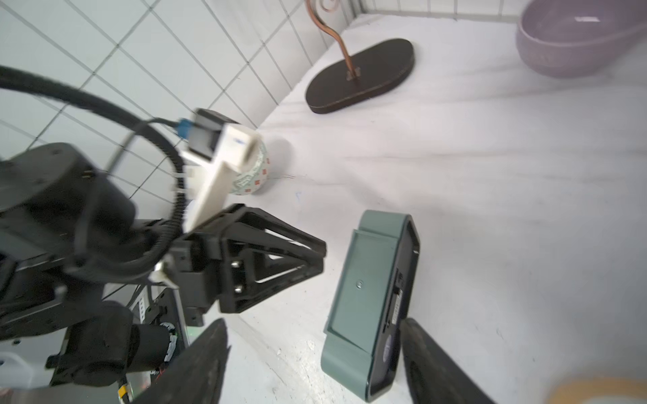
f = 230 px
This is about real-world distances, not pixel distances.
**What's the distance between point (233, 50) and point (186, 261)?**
49.0 cm

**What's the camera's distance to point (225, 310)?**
18.0 cm

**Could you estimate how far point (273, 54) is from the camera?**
54.3 cm

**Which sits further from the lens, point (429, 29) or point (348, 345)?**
point (429, 29)

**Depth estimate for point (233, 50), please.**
49.4 cm

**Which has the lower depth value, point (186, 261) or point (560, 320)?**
point (186, 261)

